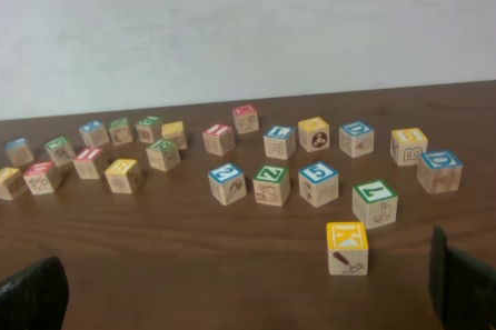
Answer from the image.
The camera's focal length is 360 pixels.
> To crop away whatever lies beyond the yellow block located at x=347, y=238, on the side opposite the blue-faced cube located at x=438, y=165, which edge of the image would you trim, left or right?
Left
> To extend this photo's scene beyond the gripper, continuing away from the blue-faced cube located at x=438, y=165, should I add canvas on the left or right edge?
Left
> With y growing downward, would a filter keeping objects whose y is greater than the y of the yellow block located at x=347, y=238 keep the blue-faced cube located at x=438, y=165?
No
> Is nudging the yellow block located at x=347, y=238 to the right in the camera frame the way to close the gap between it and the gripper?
No
